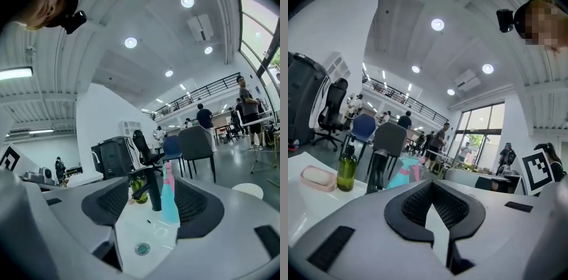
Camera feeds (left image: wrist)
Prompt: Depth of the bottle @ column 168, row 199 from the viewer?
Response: 20.3 cm

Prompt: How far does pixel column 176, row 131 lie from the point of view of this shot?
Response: 728.2 cm

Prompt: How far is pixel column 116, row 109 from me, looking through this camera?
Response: 322.0 cm

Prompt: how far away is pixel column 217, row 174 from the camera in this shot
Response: 95.1 cm

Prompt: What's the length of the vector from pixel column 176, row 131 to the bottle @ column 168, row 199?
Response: 788.2 cm

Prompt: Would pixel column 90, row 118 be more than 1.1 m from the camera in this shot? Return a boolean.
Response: true

